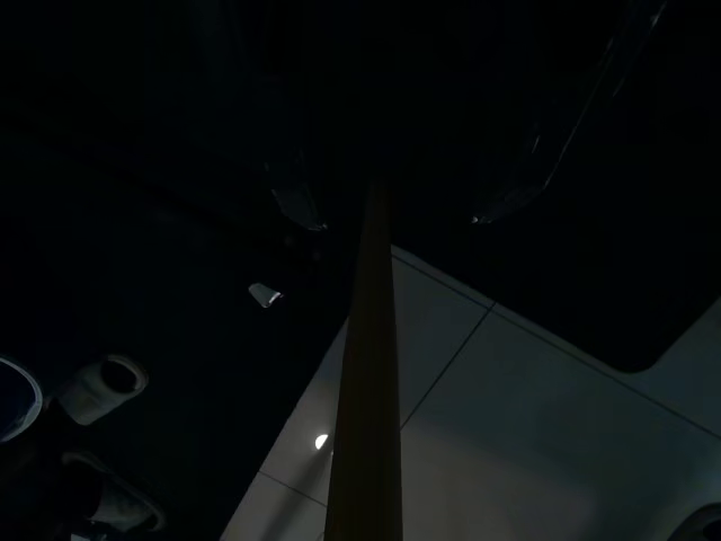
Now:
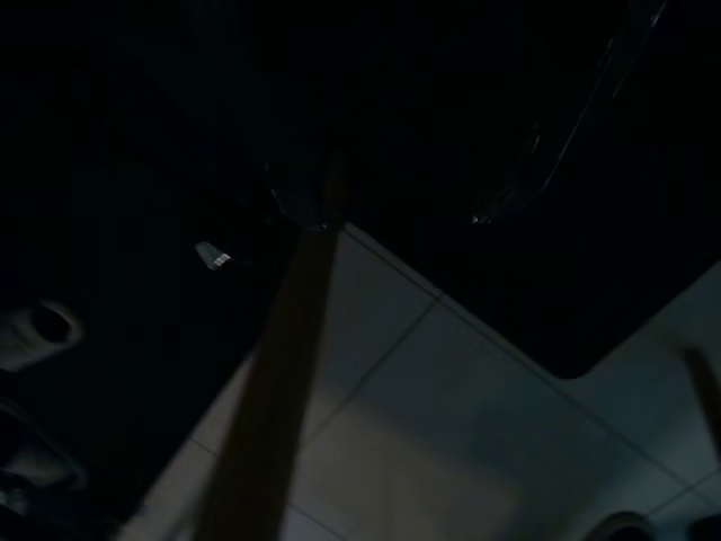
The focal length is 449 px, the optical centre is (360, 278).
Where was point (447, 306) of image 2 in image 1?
[500, 314]
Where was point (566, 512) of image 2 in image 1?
[647, 509]
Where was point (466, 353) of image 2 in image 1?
[525, 358]
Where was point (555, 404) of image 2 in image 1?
[623, 399]
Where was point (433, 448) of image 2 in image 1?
[500, 456]
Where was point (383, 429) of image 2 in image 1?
[448, 443]
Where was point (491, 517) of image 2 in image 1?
[569, 521]
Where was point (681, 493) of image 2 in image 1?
out of view
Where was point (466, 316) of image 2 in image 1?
[521, 322]
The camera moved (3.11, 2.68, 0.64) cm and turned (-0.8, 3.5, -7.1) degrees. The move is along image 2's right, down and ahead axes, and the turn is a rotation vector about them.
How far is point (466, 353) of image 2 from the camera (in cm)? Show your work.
Match in image 1: (525, 358)
Lens distortion: small
Without the rotation = (525, 358) rotated by (0.8, -3.5, 7.1) degrees = (484, 368)
Parallax in x = 484 - 466 = 18 px
Pixels from centre = 484 - 360 = 124 px
Depth = (focal length * move right - pixels from centre * move ahead) / parallax = (449 * 3.11 - 124 * 0.64) / 18 = (1396.39 - 79.36) / 18 = 1317.03 / 18 = 73.2 cm
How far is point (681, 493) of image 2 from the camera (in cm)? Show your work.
Match in image 1: out of view, so can't triangulate
Depth ≈ 81.5 cm
